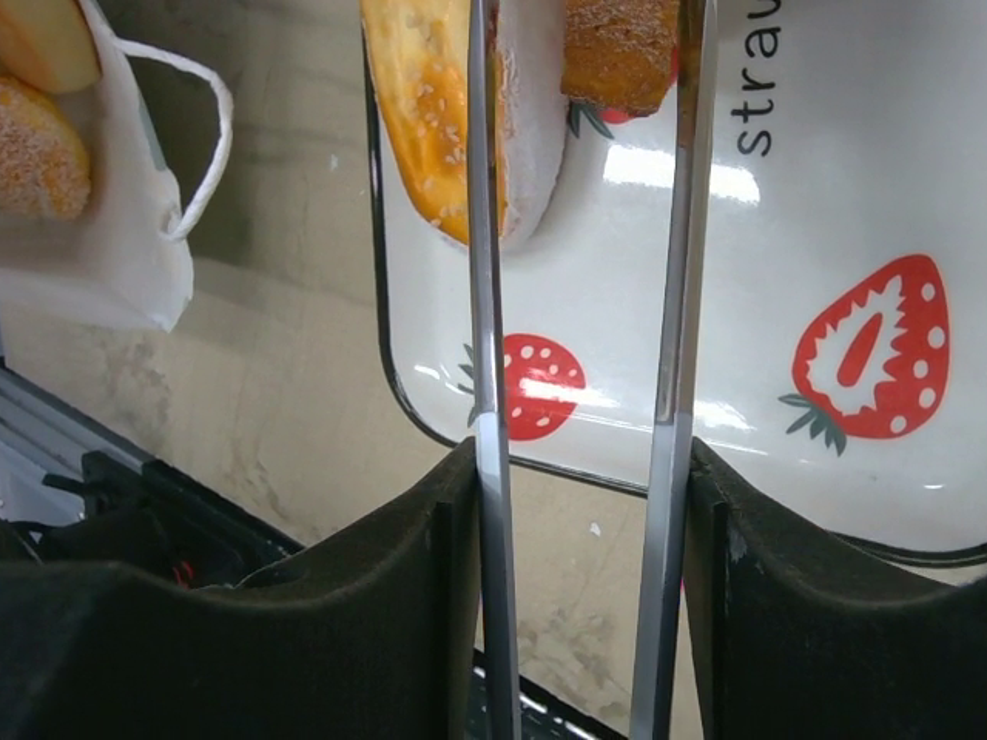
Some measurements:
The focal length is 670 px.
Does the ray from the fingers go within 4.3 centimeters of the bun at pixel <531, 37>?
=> yes
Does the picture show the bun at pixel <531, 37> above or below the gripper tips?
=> above
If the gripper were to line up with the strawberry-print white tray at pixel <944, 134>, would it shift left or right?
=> right
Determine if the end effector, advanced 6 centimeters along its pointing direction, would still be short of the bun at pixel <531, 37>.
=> yes
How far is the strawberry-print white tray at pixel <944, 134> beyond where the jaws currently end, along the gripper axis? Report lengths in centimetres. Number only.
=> 9.0
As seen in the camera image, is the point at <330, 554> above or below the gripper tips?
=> below
